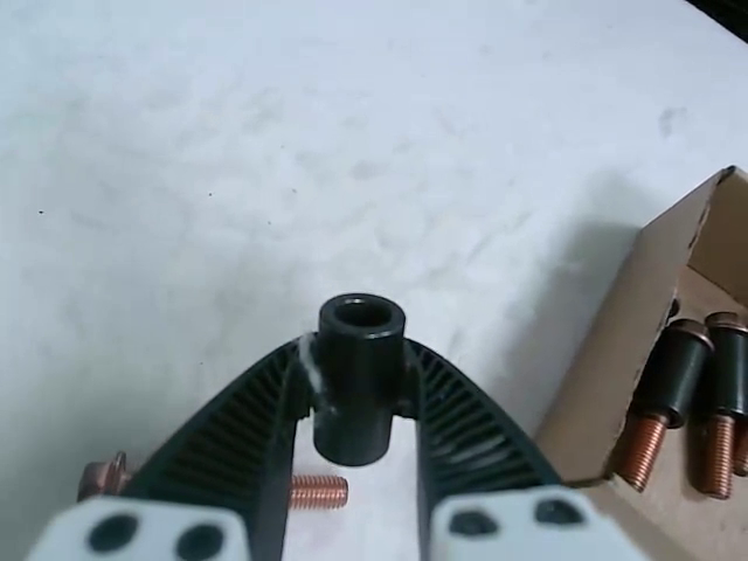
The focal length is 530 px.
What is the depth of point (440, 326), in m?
0.21
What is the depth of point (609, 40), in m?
0.34
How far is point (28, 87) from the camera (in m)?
0.22
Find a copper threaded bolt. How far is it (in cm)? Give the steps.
Pixel: (648, 435)
Edges: (628, 445), (656, 455)
Apparent span = sqrt((656 - 628)**2 + (455 - 445)**2) = 30 px
True span ~ 1.1 cm
Distance = focal length * true span / apparent span = 530 * 1.1 / 30 = 19.4 cm
